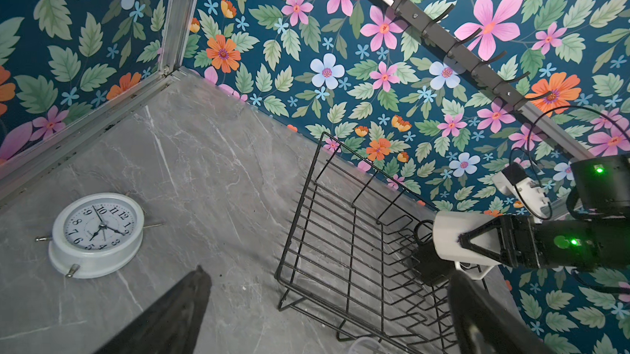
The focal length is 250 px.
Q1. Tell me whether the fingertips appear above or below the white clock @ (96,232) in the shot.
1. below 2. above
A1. 1

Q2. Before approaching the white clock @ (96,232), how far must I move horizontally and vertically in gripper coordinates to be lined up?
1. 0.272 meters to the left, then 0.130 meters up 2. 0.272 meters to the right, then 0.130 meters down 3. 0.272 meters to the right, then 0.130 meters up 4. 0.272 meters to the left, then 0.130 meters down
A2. 4

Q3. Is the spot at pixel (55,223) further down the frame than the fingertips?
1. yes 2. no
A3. 2

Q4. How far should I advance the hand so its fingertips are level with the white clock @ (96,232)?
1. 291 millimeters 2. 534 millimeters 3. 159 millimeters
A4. 3

